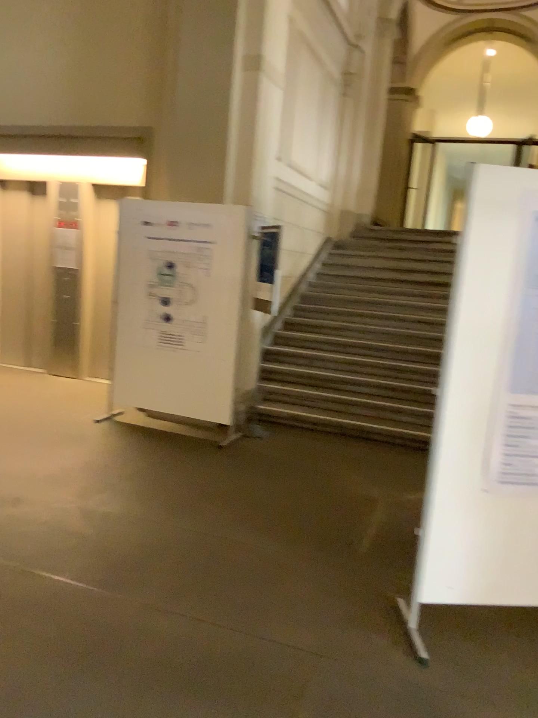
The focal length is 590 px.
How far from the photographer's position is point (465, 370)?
2.38m

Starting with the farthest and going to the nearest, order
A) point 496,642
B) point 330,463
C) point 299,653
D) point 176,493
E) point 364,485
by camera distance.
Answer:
point 330,463 > point 364,485 > point 176,493 > point 496,642 > point 299,653

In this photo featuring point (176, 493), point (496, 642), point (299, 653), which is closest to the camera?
point (299, 653)

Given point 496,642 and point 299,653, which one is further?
point 496,642

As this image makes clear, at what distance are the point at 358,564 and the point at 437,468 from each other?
923 mm

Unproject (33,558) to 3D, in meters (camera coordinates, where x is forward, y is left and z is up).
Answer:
(2.85, 1.14, -0.97)

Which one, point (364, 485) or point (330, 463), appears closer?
point (364, 485)

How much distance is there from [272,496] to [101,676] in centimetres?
186

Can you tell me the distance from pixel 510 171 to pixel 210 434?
3.32m

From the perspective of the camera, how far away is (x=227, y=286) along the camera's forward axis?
4793 millimetres

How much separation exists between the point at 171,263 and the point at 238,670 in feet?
11.4

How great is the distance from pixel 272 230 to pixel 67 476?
2503 mm

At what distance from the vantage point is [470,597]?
8.36ft

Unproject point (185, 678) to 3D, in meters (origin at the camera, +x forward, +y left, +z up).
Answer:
(2.14, 0.31, -1.16)

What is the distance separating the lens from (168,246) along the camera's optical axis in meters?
4.97

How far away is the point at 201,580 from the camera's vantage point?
9.13 feet

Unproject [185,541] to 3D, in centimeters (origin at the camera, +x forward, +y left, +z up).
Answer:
(314, 45, -98)

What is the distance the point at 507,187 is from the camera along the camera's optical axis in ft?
7.47

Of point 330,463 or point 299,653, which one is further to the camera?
point 330,463

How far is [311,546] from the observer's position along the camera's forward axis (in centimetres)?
322

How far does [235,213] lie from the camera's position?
4719 mm

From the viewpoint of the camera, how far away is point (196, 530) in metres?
3.29

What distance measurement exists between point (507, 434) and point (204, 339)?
9.76ft
